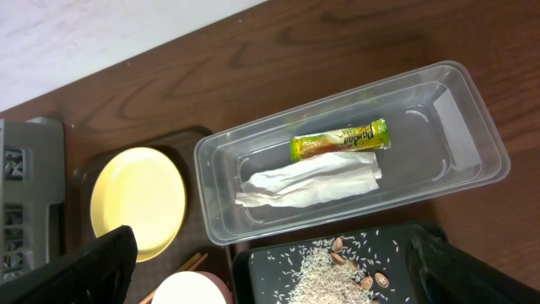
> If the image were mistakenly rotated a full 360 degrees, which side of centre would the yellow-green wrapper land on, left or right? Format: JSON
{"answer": "right"}
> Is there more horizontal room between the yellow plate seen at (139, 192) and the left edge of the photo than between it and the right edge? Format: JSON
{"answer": "no"}
